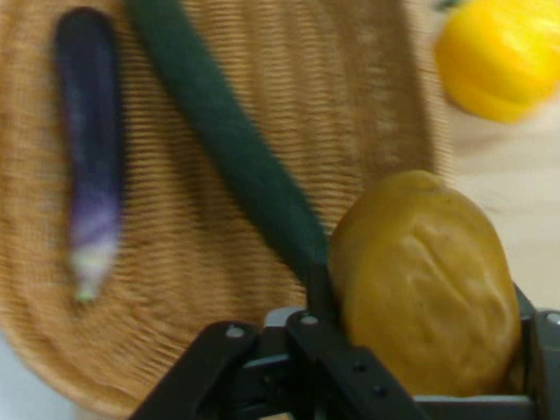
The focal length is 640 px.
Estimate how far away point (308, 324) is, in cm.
13.6
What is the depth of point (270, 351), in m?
0.133
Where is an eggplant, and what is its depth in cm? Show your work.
Position in the image: (91, 139)
Endpoints: (83, 9), (104, 280)
Span in pixels = √((104 - 83)² + (280 - 9)²) = 272 px
True span ≈ 18.6 cm
Depth = focal length × true span / span in pixels = 640 × 18.6 / 272 = 43.8 cm
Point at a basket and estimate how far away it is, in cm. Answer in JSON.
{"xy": [328, 55], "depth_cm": 43.5}
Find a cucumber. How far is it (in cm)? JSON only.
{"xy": [218, 111], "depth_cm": 37.8}
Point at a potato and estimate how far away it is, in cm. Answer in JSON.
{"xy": [423, 282], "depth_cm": 13.9}
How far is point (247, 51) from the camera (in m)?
0.443
